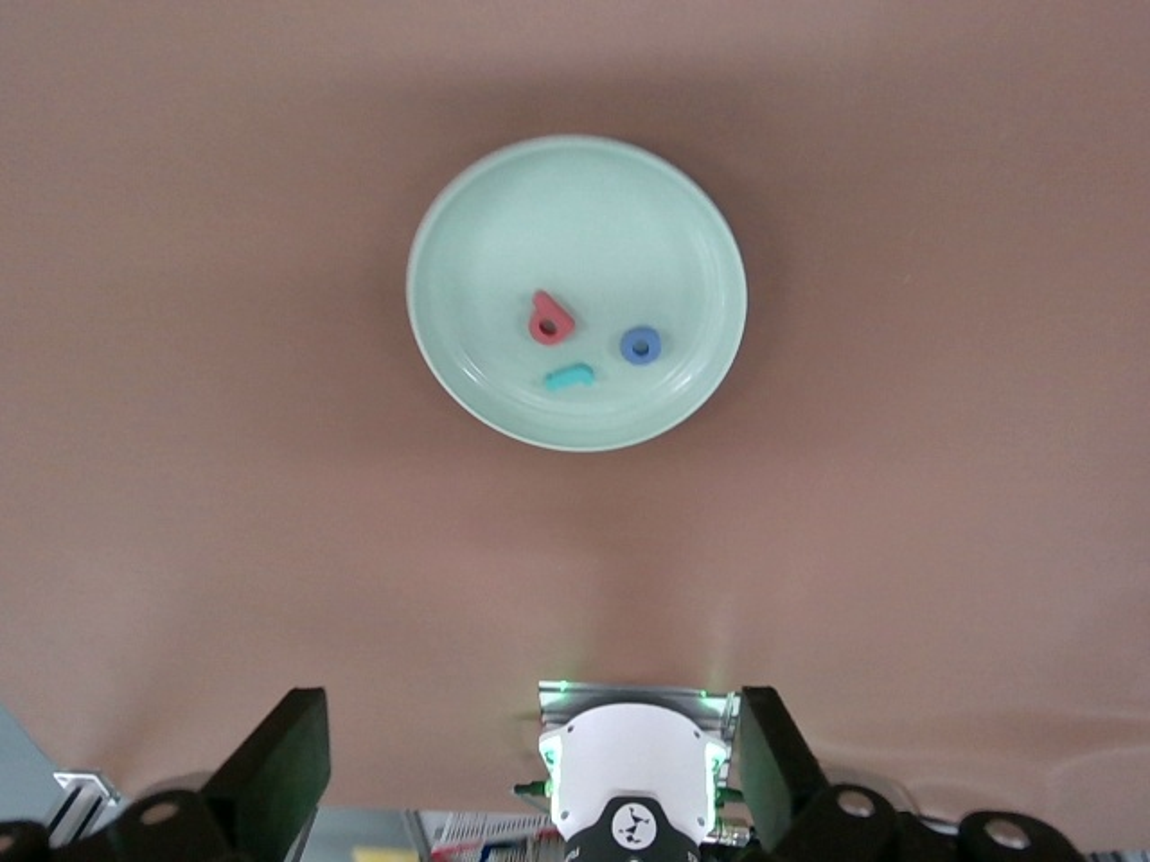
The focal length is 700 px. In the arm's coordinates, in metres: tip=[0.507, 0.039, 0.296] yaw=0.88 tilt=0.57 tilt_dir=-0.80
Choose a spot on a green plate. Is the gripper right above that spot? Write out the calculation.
Green plate: at (593, 223)
Spot straight below the gripper: (593, 230)
Gap right in the picture ≈ 0.000 m
Gap up in the picture ≈ 0.005 m
Picture right, in the arm's axes = (cos(yaw), sin(yaw)) = (cos(0.88), sin(0.88)) = (0.637, 0.771)
Picture up, in the arm's axes = (-sin(yaw), cos(yaw)) = (-0.771, 0.637)
Move = gap right × picture right + gap up × picture up = 0.000 × (0.637, 0.771) + 0.005 × (-0.771, 0.637) = (-0.004, 0.003) m
Target = tip + move = (0.507, 0.039) + (-0.004, 0.003) = (0.503, 0.042) m
Distance to move = √((-0.004)² + 0.003²) = 0.005 m
Lined up (within 0.02 m)? 0.005 < 0.02, so yes
